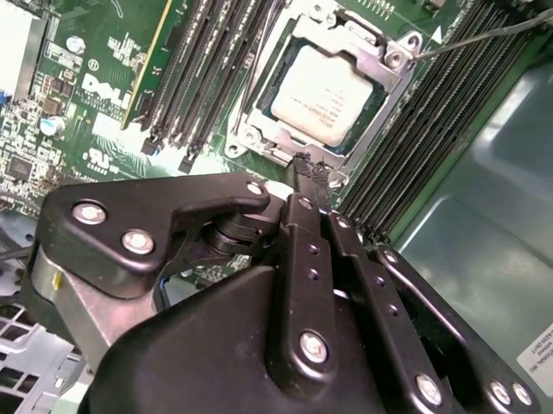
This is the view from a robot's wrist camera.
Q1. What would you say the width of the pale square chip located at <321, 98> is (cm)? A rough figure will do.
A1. The breadth of the pale square chip located at <321, 98> is about 4 cm.

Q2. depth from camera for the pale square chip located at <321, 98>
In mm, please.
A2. The pale square chip located at <321, 98> sits 177 mm from the camera.

